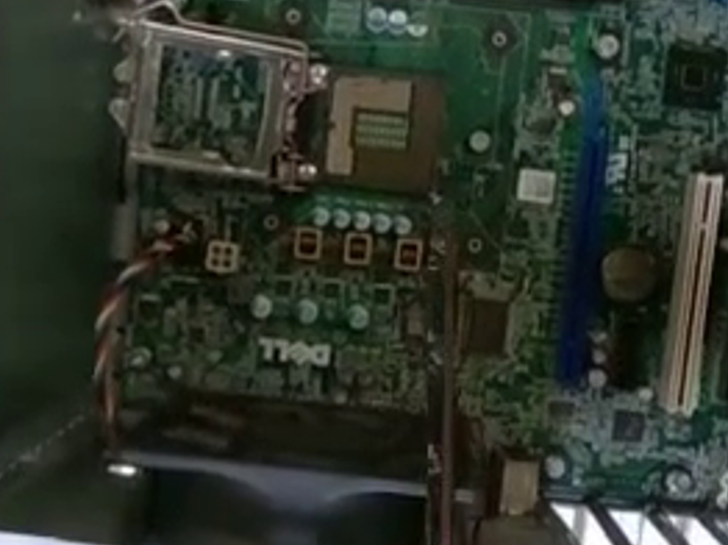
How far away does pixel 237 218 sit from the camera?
40.4 cm

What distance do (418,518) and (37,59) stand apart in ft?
0.527

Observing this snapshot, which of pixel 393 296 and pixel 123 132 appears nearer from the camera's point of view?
pixel 123 132

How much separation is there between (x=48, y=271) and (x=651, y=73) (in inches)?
8.73

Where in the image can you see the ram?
(440, 412)

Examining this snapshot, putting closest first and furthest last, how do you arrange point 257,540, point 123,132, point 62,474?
point 257,540 → point 62,474 → point 123,132

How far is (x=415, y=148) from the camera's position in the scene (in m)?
0.399

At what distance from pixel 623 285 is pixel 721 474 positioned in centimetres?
8.2

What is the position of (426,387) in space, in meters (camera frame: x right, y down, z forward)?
(0.023, 0.043, 0.409)

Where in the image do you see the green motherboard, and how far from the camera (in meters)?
[445, 207], 0.402 meters

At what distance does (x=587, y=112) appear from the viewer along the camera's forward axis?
399 millimetres

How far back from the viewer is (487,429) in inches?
16.11

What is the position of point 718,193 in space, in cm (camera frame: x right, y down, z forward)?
(12.5, -2.8, 38.8)

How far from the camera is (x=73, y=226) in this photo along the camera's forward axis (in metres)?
0.352

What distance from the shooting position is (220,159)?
0.391 metres

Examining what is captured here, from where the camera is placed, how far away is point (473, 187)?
402 millimetres

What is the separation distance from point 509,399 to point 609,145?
100mm

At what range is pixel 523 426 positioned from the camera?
0.409 meters

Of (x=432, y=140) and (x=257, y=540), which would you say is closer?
(x=257, y=540)
